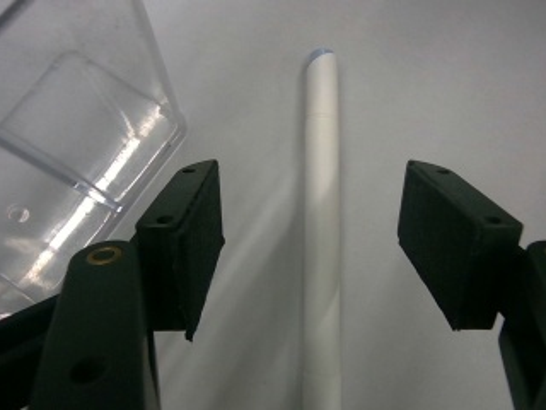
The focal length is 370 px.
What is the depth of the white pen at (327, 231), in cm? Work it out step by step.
True span ≈ 1.2 cm
Opposite edges: (306, 231), (340, 231)
Apparent span = 340 − 306 = 34 px
Distance from the camera = focal length × true span / apparent span = 370 × 1.2 / 34 = 13.1 cm
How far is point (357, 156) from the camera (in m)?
0.15
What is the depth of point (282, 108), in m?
0.15
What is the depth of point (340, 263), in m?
0.13
